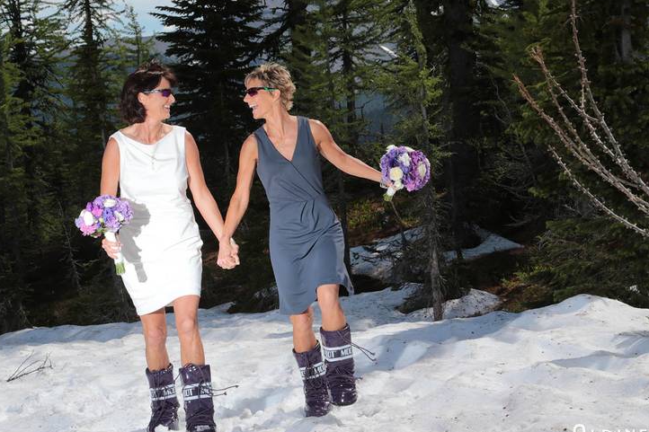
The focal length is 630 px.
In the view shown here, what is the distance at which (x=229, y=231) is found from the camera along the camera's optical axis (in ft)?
17.0

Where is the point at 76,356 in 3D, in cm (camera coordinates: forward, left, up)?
(819, 316, -179)

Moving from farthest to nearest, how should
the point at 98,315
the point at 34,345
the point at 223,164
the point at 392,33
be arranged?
the point at 223,164 → the point at 98,315 → the point at 392,33 → the point at 34,345

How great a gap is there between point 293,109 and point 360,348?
1686 cm

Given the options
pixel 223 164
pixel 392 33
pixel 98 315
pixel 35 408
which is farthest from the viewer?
pixel 223 164

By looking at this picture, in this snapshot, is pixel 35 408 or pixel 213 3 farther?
pixel 213 3

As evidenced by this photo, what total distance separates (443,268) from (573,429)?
12.2 meters

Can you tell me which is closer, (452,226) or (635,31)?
(635,31)

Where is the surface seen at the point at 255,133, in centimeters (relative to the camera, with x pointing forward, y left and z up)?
(536, 58, 70)

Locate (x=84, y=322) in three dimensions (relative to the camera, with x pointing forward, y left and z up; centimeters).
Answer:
(2634, 987, -439)

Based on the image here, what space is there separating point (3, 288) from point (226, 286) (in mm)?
8706

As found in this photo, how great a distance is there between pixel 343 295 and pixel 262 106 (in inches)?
664

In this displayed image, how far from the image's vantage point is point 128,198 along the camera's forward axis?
16.7ft

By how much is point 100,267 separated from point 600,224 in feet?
92.1

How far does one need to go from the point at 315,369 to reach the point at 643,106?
728cm

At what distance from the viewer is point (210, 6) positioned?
2720 cm

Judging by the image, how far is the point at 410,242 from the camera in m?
17.8

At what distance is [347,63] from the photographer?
66.8ft

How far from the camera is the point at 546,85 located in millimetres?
10123

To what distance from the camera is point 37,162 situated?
30.8 meters

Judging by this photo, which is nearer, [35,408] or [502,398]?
[502,398]

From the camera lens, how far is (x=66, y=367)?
25.1 feet

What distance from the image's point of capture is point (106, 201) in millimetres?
4737
